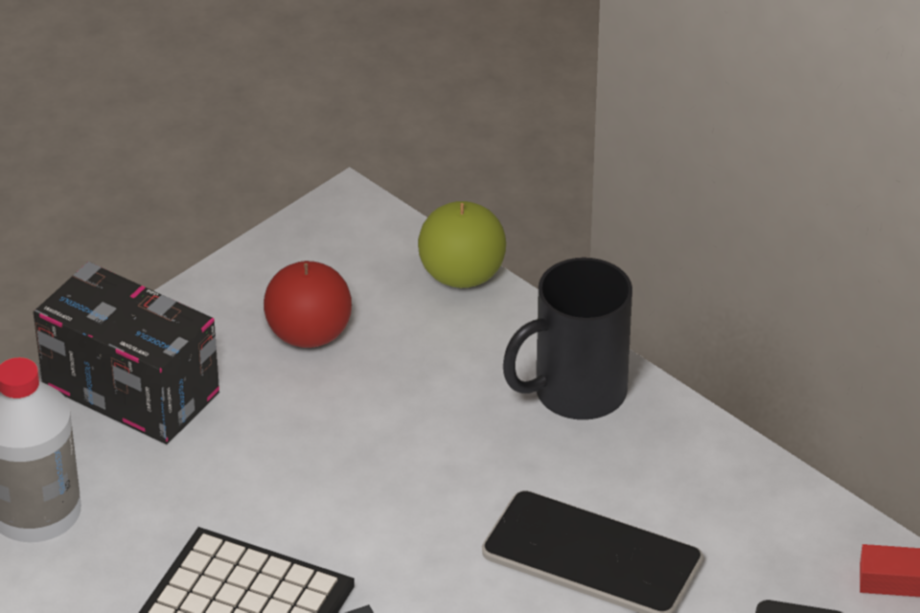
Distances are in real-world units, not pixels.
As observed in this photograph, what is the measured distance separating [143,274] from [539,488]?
164.4 centimetres

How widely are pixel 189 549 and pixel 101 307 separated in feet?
0.717

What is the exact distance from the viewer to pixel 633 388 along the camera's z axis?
246.2 cm

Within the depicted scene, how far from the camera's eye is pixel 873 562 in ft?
7.517

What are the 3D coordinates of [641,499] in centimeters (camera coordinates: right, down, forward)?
(13.9, 14.8, 237.2)

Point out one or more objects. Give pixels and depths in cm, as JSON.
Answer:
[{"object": "box", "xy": [127, 351], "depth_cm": 237.4}, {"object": "mug", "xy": [578, 339], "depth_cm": 237.8}]

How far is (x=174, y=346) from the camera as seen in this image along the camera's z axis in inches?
93.64

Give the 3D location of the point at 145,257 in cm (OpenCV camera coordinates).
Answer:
(-40.3, -6.3, 397.2)

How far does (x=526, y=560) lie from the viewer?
7.589 ft

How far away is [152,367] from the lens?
2363mm

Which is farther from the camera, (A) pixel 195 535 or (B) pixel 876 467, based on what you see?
(B) pixel 876 467

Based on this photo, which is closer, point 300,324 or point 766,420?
point 300,324

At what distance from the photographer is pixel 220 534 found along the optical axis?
91.53 inches

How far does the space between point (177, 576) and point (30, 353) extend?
5.209ft

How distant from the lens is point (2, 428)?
2.271 metres

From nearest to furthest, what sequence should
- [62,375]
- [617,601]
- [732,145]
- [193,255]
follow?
[617,601]
[62,375]
[732,145]
[193,255]

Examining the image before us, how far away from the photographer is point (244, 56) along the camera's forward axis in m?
4.282

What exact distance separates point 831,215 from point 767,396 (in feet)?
0.865
